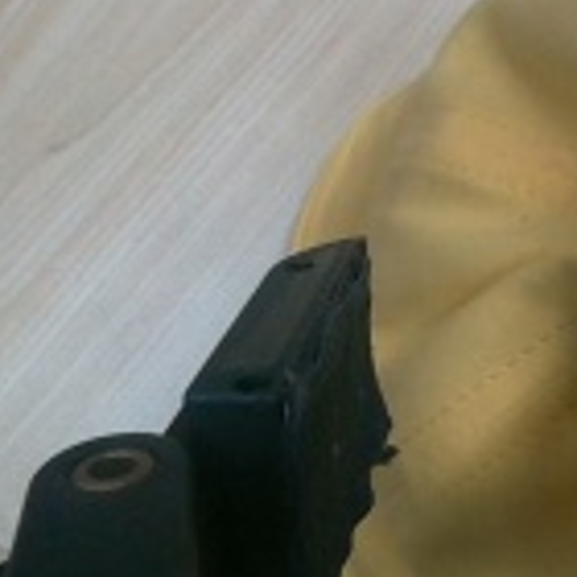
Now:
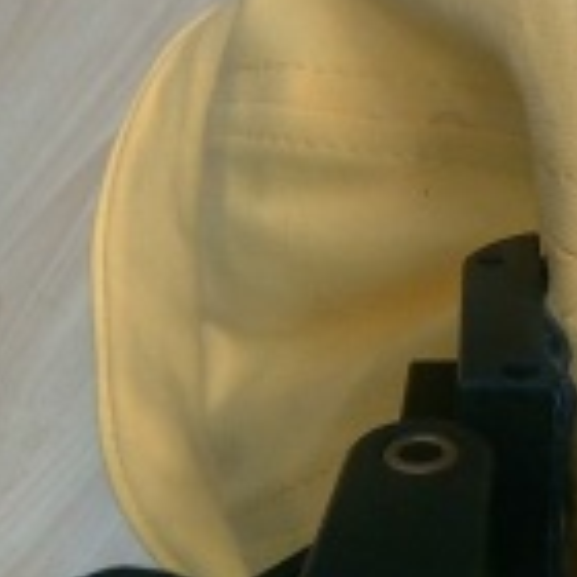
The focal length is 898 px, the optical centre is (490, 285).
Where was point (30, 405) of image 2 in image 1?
out of view
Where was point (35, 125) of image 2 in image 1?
out of view
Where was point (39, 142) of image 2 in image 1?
out of view
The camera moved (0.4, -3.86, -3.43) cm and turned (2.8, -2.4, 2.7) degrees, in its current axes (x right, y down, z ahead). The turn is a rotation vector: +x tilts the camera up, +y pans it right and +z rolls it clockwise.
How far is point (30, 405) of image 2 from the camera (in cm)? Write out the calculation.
Match in image 1: out of view, so can't triangulate
Estimated depth ≈ 31.0 cm
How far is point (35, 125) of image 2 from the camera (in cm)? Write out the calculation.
Match in image 1: out of view, so can't triangulate
Estimated depth ≈ 33.4 cm
